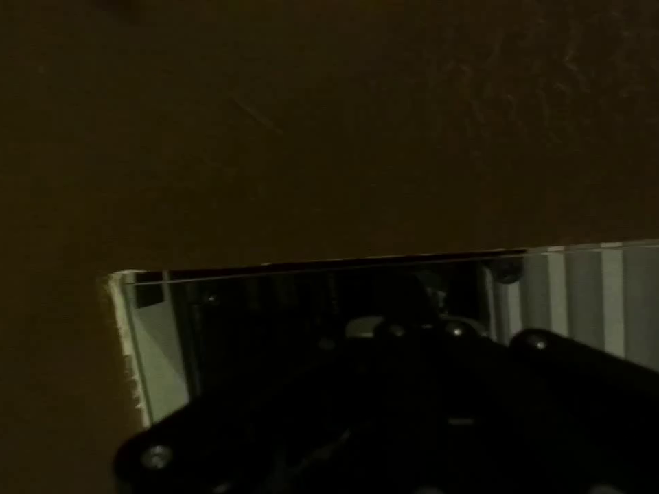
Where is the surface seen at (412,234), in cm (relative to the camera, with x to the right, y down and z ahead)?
(4.7, -0.7, 28.8)

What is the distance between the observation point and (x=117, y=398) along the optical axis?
0.385 meters

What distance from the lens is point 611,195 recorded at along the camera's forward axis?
25.4 centimetres

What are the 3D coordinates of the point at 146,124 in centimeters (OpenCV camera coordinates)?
(-12.3, -8.3, 33.5)

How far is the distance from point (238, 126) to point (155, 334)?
186 mm

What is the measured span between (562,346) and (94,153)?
1.087 ft

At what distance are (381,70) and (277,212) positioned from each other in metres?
0.103

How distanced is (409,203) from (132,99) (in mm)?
199

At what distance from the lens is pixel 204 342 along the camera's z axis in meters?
0.418

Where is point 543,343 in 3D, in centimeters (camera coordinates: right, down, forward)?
(5.0, 2.3, 12.2)

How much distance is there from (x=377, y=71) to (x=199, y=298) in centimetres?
22.9

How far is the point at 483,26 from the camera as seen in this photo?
10.25 inches

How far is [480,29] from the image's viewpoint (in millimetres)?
261

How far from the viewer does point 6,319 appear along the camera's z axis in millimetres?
404

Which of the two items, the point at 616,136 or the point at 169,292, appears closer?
the point at 616,136

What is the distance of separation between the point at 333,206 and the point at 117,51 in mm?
183

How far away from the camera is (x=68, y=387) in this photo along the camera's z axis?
1.305 ft

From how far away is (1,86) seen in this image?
36.5cm

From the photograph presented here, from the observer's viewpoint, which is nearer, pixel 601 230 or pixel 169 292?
pixel 601 230

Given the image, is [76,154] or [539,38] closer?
[539,38]

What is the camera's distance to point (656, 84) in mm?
240
